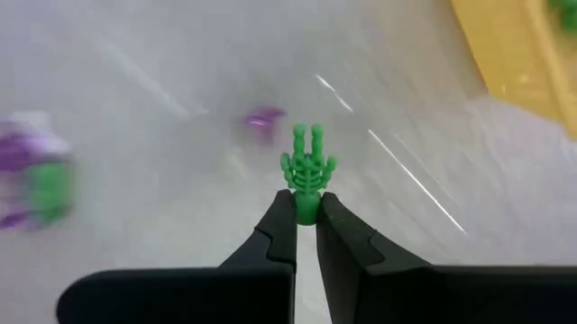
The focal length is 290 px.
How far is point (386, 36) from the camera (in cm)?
15.1
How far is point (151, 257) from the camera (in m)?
0.171
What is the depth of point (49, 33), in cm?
14.2
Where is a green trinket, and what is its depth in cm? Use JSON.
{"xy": [306, 168], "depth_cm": 10.1}
